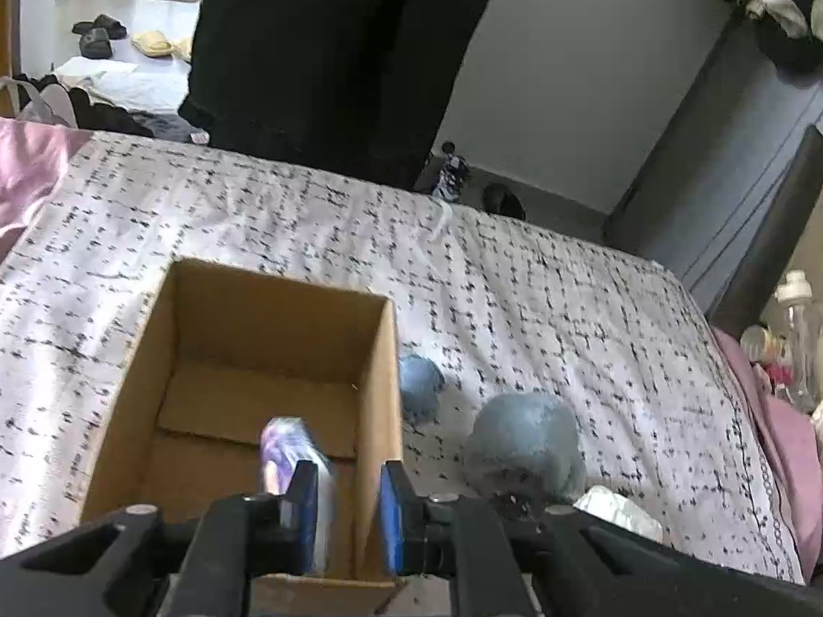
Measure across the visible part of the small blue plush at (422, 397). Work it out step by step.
Physical size ≈ 5.8 cm
Opposite edges: (420, 355), (424, 422)
Size in the image = √((424 − 420)² + (422 − 355)²) = 67 px
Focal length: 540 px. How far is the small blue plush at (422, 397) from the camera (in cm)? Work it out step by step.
Depth = focal length × physical size / size in the image = 540 × 5.8 / 67 = 46.7 cm
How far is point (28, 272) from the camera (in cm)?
42.9
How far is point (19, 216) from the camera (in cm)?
47.8
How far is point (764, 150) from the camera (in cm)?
102.6
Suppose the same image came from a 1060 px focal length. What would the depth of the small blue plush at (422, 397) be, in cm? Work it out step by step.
Depth = focal length × physical size / size in the image = 1060 × 5.8 / 67 = 91.8 cm
